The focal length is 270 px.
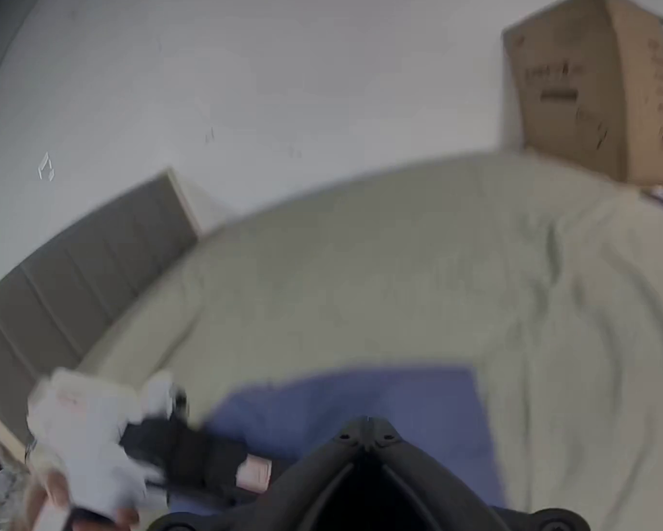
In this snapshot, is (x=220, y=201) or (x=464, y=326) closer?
(x=464, y=326)

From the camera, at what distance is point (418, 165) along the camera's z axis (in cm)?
97.7

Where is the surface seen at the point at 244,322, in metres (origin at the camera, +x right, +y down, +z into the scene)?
(-0.138, 0.085, 0.414)

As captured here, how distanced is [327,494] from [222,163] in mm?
1271

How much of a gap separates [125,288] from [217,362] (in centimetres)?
74.0

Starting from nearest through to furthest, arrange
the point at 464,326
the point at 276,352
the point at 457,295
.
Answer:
1. the point at 464,326
2. the point at 457,295
3. the point at 276,352

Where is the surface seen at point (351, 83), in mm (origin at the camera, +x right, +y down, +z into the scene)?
(54, -691, 907)

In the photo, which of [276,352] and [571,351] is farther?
[276,352]

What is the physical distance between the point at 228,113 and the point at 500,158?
105.6 cm

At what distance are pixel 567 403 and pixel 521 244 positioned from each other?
24.8cm

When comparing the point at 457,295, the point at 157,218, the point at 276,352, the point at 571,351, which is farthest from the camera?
the point at 157,218

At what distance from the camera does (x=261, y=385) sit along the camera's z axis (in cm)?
27.6

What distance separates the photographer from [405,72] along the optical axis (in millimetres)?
854

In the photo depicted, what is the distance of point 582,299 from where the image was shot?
7.86 inches

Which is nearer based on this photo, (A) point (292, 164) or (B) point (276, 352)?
(B) point (276, 352)

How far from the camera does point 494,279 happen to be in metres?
0.28

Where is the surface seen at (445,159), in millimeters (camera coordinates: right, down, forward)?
(427, -423, 961)

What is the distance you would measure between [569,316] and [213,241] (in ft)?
3.98

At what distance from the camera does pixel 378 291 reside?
0.35 meters

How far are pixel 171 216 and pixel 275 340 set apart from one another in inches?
42.30

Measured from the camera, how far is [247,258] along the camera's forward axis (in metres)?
0.70

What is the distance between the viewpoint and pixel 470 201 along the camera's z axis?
0.51m

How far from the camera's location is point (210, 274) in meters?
0.72
